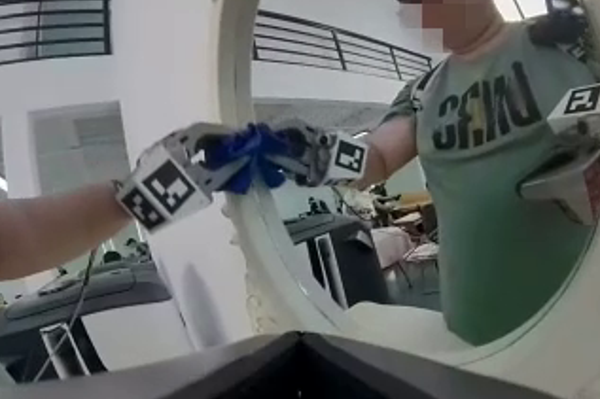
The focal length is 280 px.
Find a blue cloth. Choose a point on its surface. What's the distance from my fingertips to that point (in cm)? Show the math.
Where the fingertips would meet: at (281, 327), depth ≈ 10.7 cm
Blue cloth: at (254, 142), depth ≈ 42.0 cm
Forward = object depth - fingertip depth = 42.0 - 10.7 = 31.3 cm
Right of the fingertips ≈ -6.0 cm
Down from the fingertips ≈ -12.9 cm
Distance = sqrt(forward^2 + right^2 + down^2) = sqrt(31.3^2 + (-6.0)^2 + (-12.9)^2) = 34.4 cm
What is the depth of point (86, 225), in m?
0.332
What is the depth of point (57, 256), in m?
0.320
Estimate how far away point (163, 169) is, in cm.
31.3
